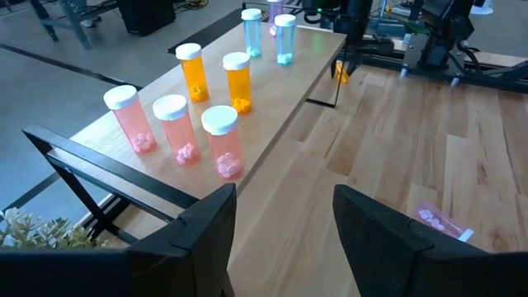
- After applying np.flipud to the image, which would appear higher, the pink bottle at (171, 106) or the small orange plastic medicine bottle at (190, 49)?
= the pink bottle
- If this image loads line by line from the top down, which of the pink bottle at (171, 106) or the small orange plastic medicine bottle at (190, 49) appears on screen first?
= the small orange plastic medicine bottle
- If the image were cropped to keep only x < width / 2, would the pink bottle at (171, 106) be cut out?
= no
